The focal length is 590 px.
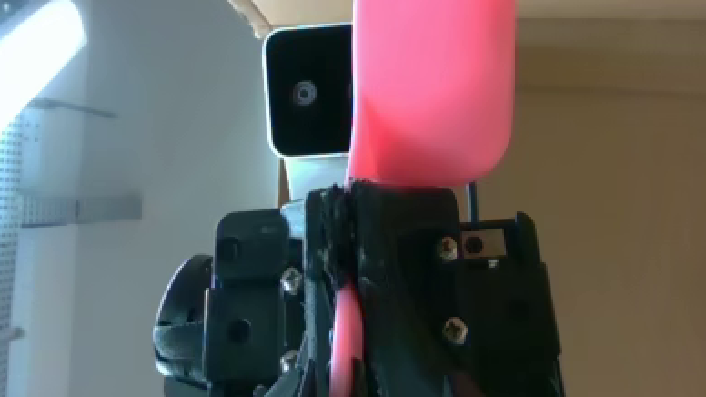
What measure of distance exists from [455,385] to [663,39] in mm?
932

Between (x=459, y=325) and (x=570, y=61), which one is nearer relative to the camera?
(x=459, y=325)

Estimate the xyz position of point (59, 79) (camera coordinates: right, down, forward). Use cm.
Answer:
(-110.4, -45.0, 224.6)

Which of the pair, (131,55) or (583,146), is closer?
(583,146)

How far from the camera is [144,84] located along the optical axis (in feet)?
7.513

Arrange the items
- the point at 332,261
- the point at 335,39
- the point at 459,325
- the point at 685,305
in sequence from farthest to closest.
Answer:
1. the point at 685,305
2. the point at 335,39
3. the point at 459,325
4. the point at 332,261

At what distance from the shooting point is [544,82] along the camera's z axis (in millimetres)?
878

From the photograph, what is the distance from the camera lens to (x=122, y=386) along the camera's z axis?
2.295 m

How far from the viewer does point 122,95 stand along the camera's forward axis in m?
2.304

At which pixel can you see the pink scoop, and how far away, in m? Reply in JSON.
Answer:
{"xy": [428, 33], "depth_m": 0.117}

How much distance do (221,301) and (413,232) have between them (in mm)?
73

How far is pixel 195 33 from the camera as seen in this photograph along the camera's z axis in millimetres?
2255

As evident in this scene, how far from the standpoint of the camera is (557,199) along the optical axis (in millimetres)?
877

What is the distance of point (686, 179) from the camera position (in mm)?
850

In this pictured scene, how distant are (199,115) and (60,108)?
50.7 cm

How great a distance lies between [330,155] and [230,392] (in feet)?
0.248

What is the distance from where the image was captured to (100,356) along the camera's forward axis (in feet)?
7.572

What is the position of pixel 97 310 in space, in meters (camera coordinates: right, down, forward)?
(-0.975, 0.427, 2.311)
